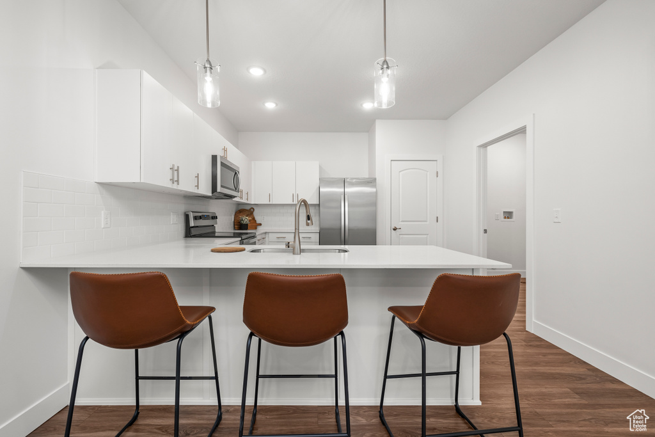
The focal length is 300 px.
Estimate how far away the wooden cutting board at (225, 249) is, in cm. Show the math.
Edges: (210, 249), (245, 249)
Actual size ≈ 21.7 cm
Apparent size = 245 − 210 = 35 px
Depth = focal length × actual size ÷ apparent size = 300 × 21.7 ÷ 35 = 186.0 cm
